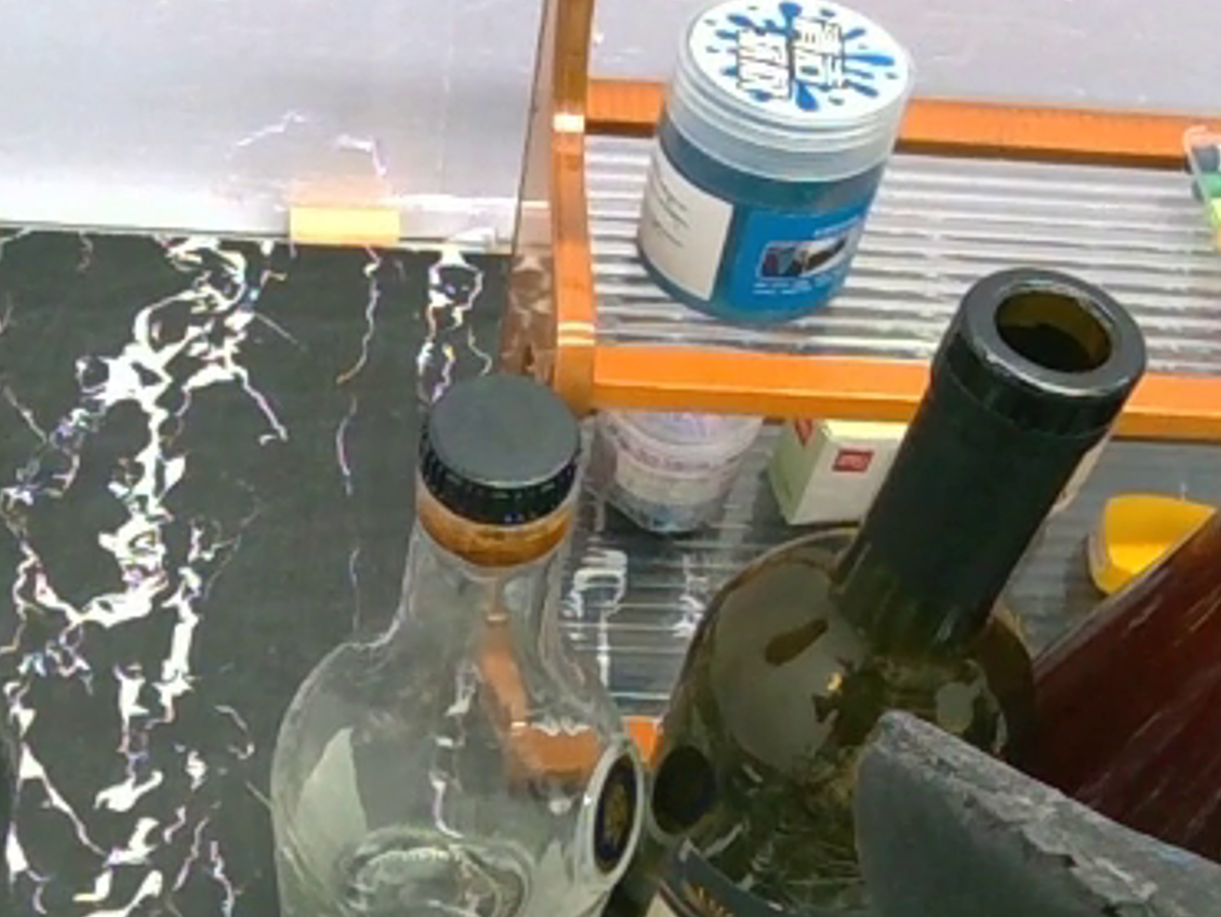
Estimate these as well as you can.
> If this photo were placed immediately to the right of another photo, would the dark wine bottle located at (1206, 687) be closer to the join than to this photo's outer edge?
no
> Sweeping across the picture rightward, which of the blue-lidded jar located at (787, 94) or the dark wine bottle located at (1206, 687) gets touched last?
the dark wine bottle
